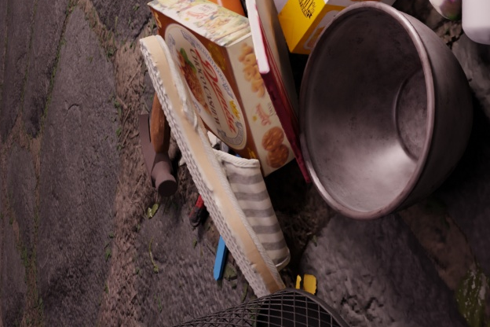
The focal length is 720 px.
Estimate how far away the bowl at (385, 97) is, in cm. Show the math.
Edge pixels: (373, 1), (373, 219)
Physical size ≈ 14.9 cm
Apparent size = 219 - 1 = 218 px
Depth = focal length × physical size / apparent size = 720 × 14.9 / 218 = 49.2 cm
